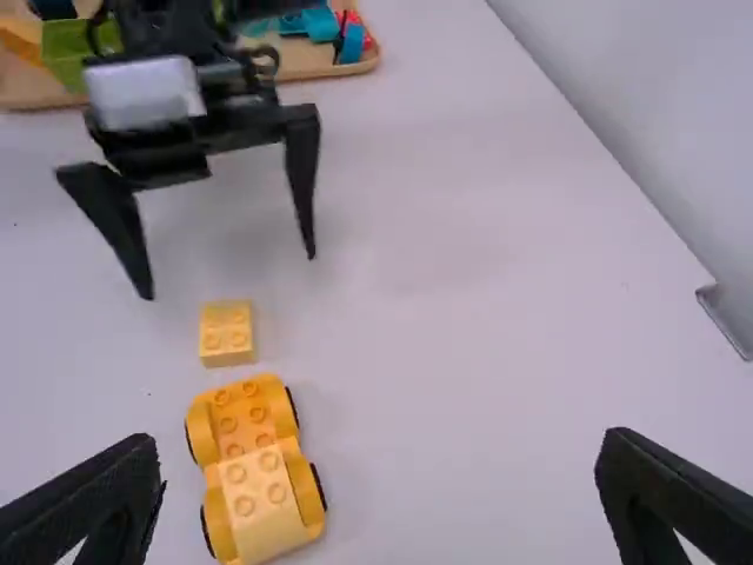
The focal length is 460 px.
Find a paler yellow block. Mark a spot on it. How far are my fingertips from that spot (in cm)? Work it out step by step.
Where the fingertips would meet: pixel (381, 457), depth ≈ 9.5 cm
Paler yellow block: pixel (226, 326), depth ≈ 29.3 cm
Forward = object depth − fingertip depth = 29.3 − 9.5 = 19.8 cm
Right of the fingertips ≈ -9.7 cm
Down from the fingertips ≈ -1.0 cm
Straight-line distance = √(forward² + right² + down²) = √(19.8² + (-9.7)² + (-1.0)²) = 22.1 cm
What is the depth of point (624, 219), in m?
0.414
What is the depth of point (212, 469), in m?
0.242
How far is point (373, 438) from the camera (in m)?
0.282
